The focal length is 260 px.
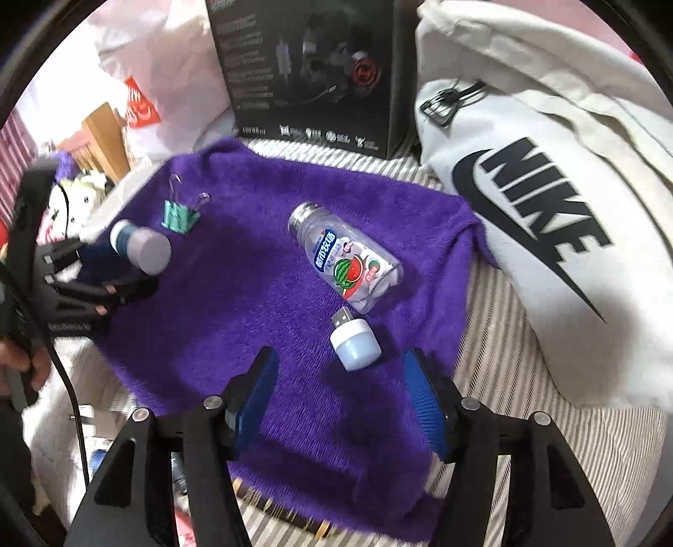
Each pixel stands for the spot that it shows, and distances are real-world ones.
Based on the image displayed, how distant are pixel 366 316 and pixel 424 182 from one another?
156 millimetres

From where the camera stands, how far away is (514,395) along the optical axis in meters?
0.132

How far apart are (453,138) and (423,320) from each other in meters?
0.141

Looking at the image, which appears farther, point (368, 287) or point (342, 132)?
point (342, 132)

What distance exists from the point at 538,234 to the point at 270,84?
288 millimetres

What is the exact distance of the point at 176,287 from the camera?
0.180m

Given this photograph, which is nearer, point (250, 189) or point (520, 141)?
point (520, 141)

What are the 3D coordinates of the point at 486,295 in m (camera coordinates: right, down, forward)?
(0.106, 0.007, 0.170)

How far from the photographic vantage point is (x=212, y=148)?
0.717 feet

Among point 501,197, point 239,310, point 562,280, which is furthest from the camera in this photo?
point 239,310

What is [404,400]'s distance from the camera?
0.432ft

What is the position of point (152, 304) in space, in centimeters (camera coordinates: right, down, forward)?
(-15.8, 1.5, 17.3)

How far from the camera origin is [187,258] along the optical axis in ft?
0.634

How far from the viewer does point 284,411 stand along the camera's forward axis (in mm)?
135

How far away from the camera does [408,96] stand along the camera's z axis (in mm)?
199

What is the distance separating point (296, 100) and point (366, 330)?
0.248m

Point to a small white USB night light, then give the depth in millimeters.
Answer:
[356,339], 134 millimeters

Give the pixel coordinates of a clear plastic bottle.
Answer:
(345, 257)

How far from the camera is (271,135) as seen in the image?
0.281 metres
